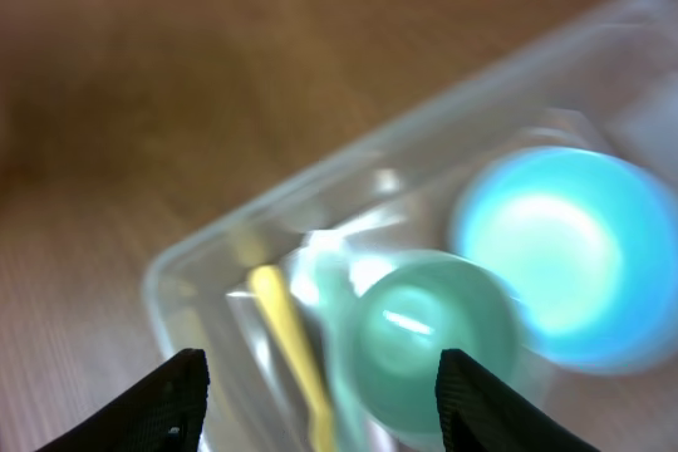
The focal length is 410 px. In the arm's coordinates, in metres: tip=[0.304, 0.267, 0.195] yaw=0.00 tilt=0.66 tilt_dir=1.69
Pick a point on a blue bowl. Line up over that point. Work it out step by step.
Blue bowl: at (571, 224)
Going straight down, the gripper lands at: (341, 337)
Gap right in the picture ≈ 0.153 m
Gap up in the picture ≈ 0.075 m
Picture right, in the arm's axes = (cos(yaw), sin(yaw)) = (cos(0.00), sin(0.00)) = (1.000, 0.000)
Picture up, in the arm's axes = (-sin(yaw), cos(yaw)) = (0.000, 1.000)
Move = gap right × picture right + gap up × picture up = 0.153 × (1.000, 0.000) + 0.075 × (0.000, 1.000) = (0.153, 0.075) m
Target = tip + move = (0.304, 0.267) + (0.153, 0.075) = (0.457, 0.342) m
Length of the move = √(0.153² + 0.075²) = 0.170 m
Already lined up (within 0.02 m)? 0.170 ≥ 0.02, so no
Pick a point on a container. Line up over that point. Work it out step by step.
Container: at (610, 89)
Going straight down, the gripper lands at: (341, 337)
Gap right in the picture ≈ 0.177 m
Gap up in the picture ≈ 0.159 m
Picture right, in the arm's axes = (cos(yaw), sin(yaw)) = (cos(0.00), sin(0.00)) = (1.000, 0.000)
Picture up, in the arm's axes = (-sin(yaw), cos(yaw)) = (0.000, 1.000)
Move = gap right × picture right + gap up × picture up = 0.177 × (1.000, 0.000) + 0.159 × (0.000, 1.000) = (0.177, 0.159) m
Target = tip + move = (0.304, 0.267) + (0.177, 0.159) = (0.481, 0.426) m
Length of the move = √(0.177² + 0.159²) = 0.238 m
Already lined up (within 0.02 m)? 0.238 ≥ 0.02, so no
